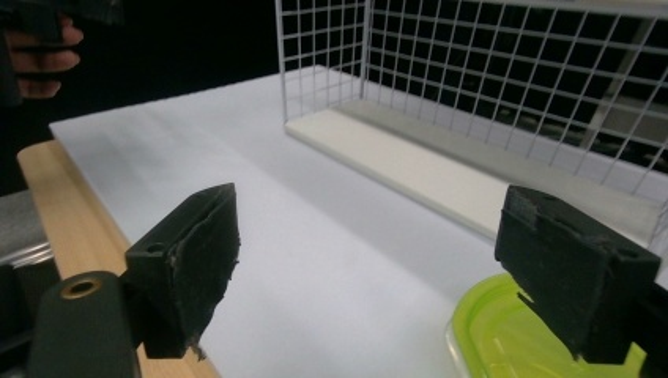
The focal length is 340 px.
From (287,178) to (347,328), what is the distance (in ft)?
0.629

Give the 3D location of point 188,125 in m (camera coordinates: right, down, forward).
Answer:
(-0.207, -0.091, 0.487)

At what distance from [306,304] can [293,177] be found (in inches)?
6.65

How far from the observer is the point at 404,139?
1.430 ft

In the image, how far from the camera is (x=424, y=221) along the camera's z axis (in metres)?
0.323

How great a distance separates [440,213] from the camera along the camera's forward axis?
1.079ft

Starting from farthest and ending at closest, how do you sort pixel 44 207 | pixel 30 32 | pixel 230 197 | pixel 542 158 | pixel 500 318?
pixel 542 158, pixel 44 207, pixel 30 32, pixel 500 318, pixel 230 197

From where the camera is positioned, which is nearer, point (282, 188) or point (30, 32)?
point (30, 32)

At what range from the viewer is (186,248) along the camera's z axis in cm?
6.9

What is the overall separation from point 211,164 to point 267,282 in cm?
19.5

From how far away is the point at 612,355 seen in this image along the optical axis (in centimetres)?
6.2

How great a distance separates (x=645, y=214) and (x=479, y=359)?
0.932 feet

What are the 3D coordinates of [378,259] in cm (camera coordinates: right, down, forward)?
(3.8, 5.8, 28.3)

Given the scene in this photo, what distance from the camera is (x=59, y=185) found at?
1.231ft

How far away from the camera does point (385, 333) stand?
228 millimetres

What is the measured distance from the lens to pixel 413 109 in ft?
1.780

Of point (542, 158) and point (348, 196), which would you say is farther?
point (542, 158)
